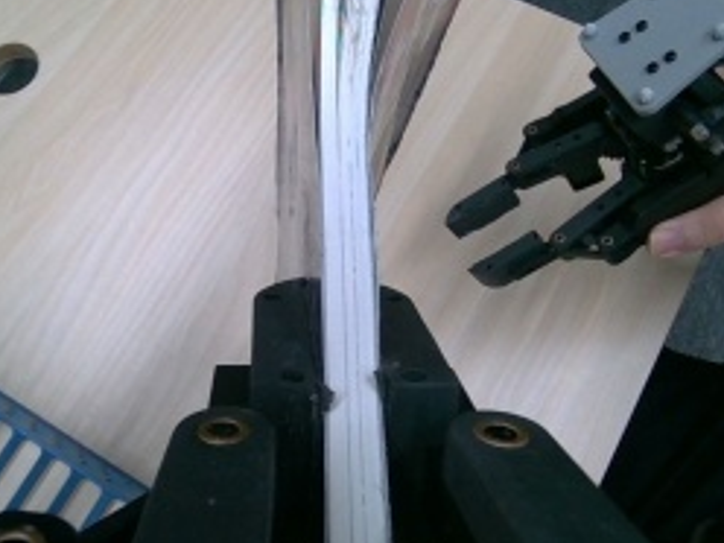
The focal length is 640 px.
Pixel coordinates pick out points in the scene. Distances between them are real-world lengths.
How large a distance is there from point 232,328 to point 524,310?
0.194 metres

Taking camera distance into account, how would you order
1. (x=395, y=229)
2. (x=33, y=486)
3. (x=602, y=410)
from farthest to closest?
(x=395, y=229), (x=602, y=410), (x=33, y=486)

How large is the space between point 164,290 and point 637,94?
298 mm

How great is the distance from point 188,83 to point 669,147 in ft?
1.101

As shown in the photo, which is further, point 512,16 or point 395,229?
point 512,16

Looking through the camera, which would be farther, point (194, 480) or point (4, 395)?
point (4, 395)

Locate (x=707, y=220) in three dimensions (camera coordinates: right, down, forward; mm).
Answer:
(161, -23, 325)

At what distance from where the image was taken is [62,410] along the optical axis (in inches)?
15.33

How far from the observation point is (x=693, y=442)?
46.8cm

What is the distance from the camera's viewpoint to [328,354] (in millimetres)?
82

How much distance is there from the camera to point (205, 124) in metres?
0.474

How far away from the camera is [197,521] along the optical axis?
0.057m

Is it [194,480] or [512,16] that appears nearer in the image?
[194,480]

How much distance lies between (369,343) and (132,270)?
38.1 centimetres

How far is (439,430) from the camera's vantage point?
82mm

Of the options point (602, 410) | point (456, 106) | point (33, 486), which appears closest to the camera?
point (33, 486)

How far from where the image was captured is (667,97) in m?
0.287

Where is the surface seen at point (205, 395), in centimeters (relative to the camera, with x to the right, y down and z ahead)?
(-10.2, 8.0, 39.8)

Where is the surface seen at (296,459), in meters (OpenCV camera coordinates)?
(-0.008, 0.024, 0.079)

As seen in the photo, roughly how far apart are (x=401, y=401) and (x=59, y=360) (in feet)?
1.261

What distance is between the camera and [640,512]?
1.484 ft

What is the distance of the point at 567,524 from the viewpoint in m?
0.061

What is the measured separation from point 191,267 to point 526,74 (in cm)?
29.0
